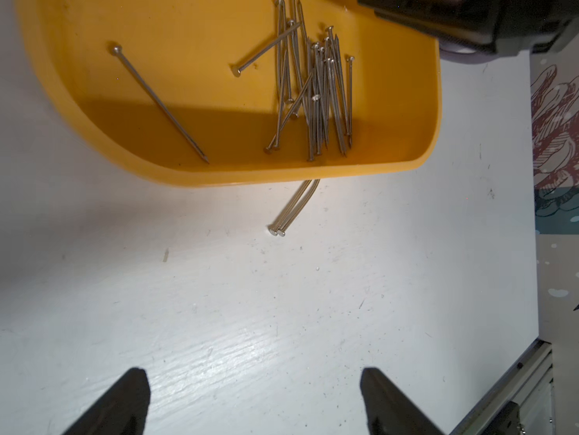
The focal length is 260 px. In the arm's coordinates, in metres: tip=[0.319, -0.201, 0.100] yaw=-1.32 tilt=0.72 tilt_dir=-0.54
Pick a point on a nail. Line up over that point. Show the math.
Nail: pixel (278, 40)
Spot straight below the gripper: (186, 316)
Error right in the image ≈ 0.064 m
Error up in the image ≈ 0.183 m
Image right, in the arm's axes = (cos(yaw), sin(yaw)) = (cos(-1.32), sin(-1.32)) = (0.248, -0.969)
Image up, in the arm's axes = (-sin(yaw), cos(yaw)) = (0.969, 0.248)
Move = error right · image right + error up · image up = 0.064 · (0.248, -0.969) + 0.183 · (0.969, 0.248) = (0.193, -0.017) m
New position = tip + move = (0.319, -0.201) + (0.193, -0.017) = (0.512, -0.218) m
Length of the move = √(0.193² + (-0.017)²) = 0.194 m
Already lined up (within 0.02 m)? 0.194 ≥ 0.02, so no
